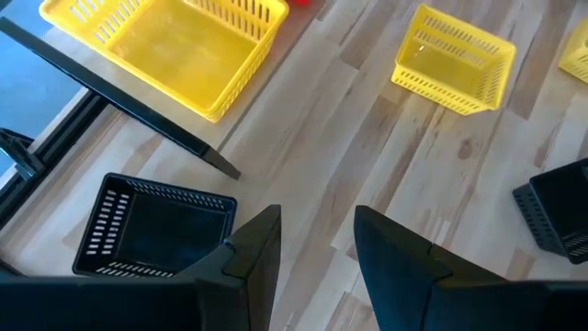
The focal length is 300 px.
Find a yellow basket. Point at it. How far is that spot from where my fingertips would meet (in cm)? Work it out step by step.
Where the fingertips would meet: at (323, 220), depth ≈ 11.0 cm
Yellow basket: at (454, 59), depth ≈ 47.8 cm
Forward = object depth - fingertip depth = 47.8 - 11.0 = 36.8 cm
Right of the fingertips ≈ 24.6 cm
Down from the fingertips ≈ -19.5 cm
Straight-line distance = √(forward² + right² + down²) = √(36.8² + 24.6² + (-19.5)²) = 48.4 cm
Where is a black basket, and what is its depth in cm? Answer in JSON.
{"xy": [160, 224], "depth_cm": 38.0}
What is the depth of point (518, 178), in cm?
44.0
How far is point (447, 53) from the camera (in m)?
0.48
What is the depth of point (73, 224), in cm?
37.2
